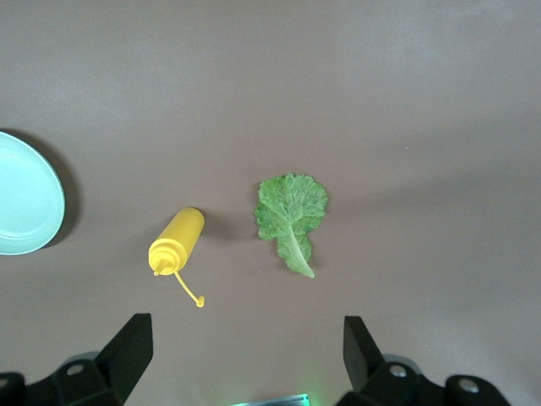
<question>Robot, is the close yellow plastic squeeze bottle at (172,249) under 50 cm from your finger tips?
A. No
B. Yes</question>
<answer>B</answer>
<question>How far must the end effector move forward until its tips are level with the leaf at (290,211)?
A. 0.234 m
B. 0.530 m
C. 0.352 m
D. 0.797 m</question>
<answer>C</answer>
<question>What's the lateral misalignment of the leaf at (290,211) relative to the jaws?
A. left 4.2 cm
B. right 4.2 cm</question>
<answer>B</answer>
